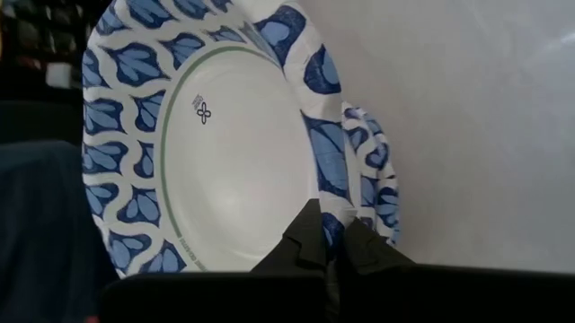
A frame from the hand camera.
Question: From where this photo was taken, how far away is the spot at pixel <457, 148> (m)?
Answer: Roughly 0.187 meters

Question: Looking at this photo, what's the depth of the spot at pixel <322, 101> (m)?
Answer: Roughly 0.085 meters

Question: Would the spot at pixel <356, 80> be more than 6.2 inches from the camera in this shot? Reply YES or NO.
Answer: YES

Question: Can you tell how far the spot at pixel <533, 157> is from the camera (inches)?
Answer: Roughly 6.4 inches

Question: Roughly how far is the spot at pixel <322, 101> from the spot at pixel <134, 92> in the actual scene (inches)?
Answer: Roughly 5.5 inches

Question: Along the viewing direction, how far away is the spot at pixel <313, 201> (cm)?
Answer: Roughly 10.3 centimeters

